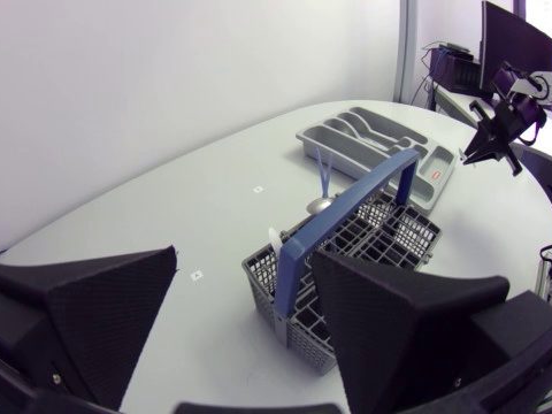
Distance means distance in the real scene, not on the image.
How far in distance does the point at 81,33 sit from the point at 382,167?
0.618 metres

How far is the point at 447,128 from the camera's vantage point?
0.753 meters

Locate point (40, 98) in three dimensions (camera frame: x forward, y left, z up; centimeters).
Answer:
(35.3, 50.8, 22.7)

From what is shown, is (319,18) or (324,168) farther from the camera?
(319,18)

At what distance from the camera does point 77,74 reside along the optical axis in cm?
39.1

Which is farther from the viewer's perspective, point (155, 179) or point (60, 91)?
point (155, 179)

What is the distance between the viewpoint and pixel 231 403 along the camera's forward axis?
0.257m

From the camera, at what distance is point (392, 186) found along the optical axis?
1.562 ft

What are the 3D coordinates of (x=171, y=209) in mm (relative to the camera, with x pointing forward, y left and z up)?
(522, 220, -8)

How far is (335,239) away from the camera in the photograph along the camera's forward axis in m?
0.298

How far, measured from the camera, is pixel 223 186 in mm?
569

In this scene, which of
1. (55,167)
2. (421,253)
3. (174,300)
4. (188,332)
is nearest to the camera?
(421,253)

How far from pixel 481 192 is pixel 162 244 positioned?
73.5 centimetres

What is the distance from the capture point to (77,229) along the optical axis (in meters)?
0.481

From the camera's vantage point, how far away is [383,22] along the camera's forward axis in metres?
0.949

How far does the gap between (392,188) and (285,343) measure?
1.146 feet

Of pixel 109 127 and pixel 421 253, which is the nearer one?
pixel 421 253

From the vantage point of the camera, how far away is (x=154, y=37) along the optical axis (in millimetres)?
466

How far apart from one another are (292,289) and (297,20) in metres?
0.831

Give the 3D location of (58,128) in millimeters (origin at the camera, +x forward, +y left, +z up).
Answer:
(420, 495, 171)

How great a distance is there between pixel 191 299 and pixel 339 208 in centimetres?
28.7

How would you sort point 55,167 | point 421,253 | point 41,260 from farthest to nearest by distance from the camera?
point 55,167, point 41,260, point 421,253

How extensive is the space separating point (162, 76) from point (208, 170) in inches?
10.58
